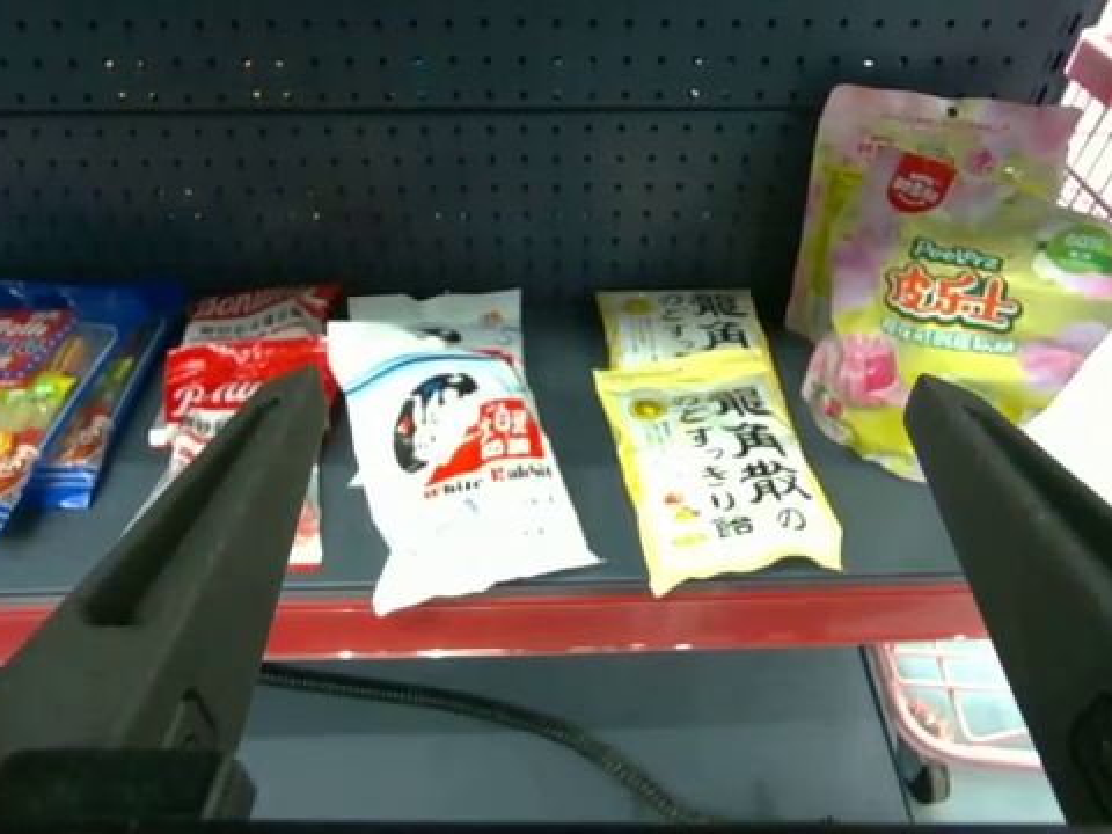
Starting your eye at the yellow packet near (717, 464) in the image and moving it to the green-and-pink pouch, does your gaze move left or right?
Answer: Right.
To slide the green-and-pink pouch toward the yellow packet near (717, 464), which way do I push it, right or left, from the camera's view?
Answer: Left.
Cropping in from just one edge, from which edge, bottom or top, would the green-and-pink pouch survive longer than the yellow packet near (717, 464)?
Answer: Bottom.
